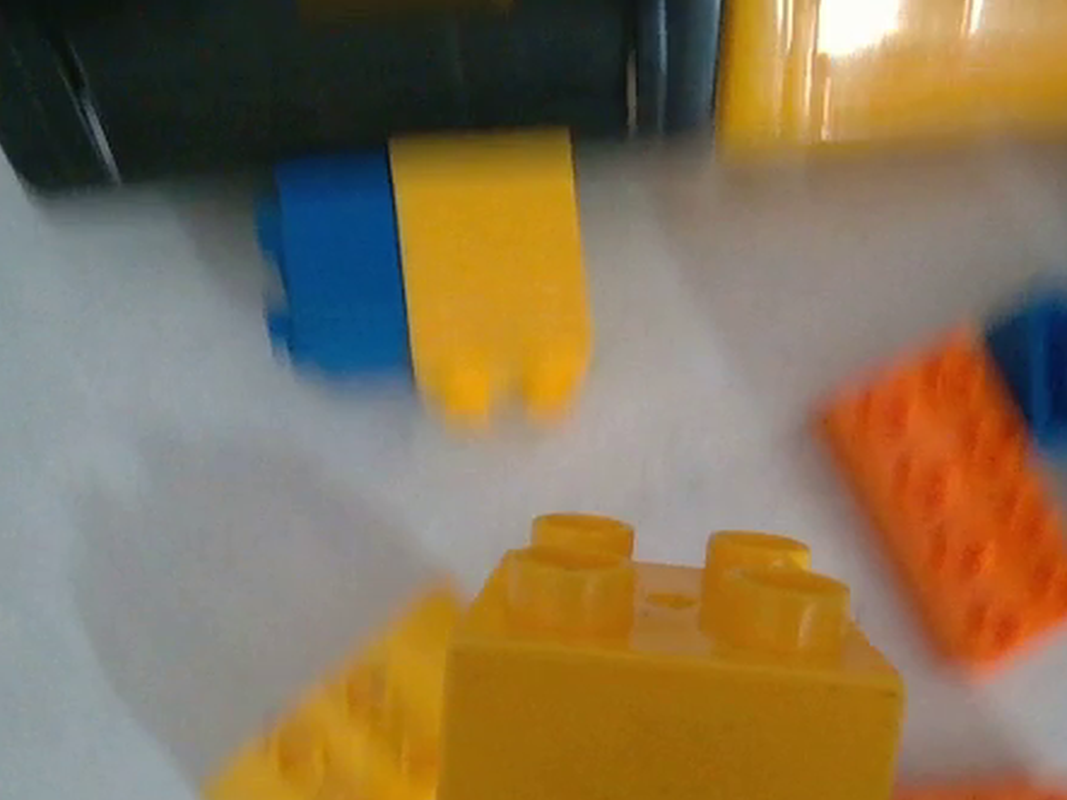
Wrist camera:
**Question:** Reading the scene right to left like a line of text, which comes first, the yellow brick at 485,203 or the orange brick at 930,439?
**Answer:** the orange brick

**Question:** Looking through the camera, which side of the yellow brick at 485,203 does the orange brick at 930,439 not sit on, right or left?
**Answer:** left

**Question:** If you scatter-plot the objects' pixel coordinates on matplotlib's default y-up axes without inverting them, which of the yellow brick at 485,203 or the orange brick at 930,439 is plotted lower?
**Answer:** the yellow brick

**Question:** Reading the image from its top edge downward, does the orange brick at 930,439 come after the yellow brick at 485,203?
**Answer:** yes

